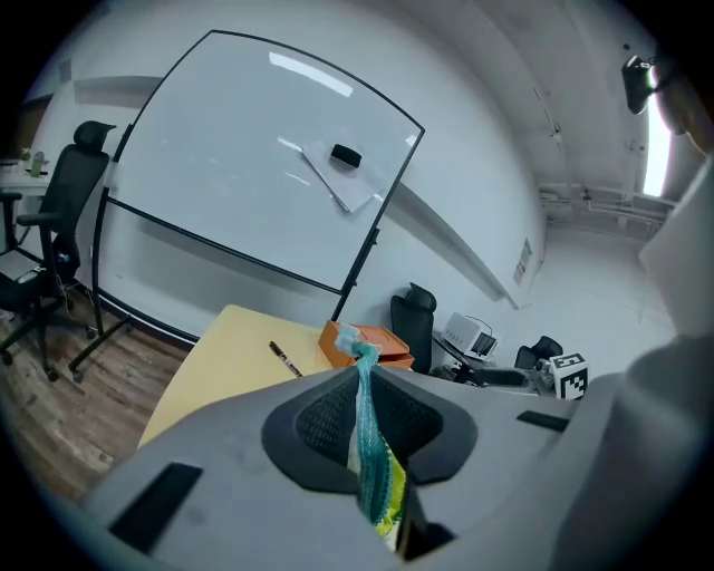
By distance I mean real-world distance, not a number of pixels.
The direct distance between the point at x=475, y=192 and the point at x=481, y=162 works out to 274 millimeters.
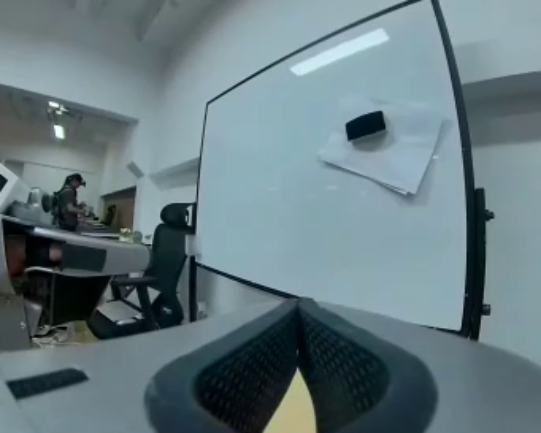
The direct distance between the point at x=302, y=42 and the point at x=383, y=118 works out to 745 millimeters.
